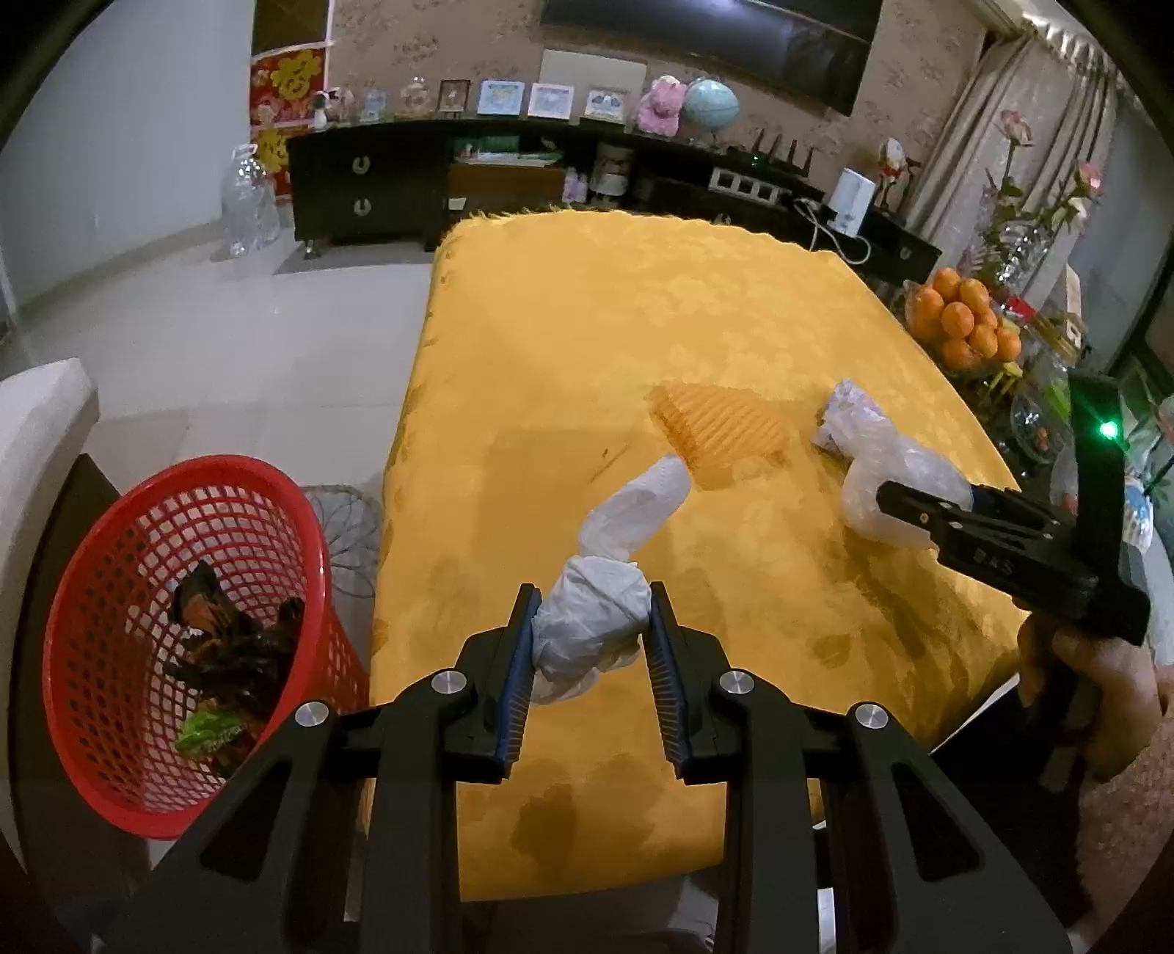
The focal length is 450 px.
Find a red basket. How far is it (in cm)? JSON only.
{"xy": [238, 514], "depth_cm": 20.9}
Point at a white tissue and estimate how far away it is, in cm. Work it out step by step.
Position in the image: (593, 617)
Edge pixels: (564, 566), (649, 592)
Apparent span = sqrt((649 - 564)^2 + (592 - 566)^2) = 89 px
Real span ≈ 2.1 cm
Distance from the camera = focal length * real span / apparent span = 450 * 2.1 / 89 = 10.6 cm
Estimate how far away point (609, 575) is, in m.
0.104
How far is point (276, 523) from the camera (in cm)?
20.9
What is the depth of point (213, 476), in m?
0.194
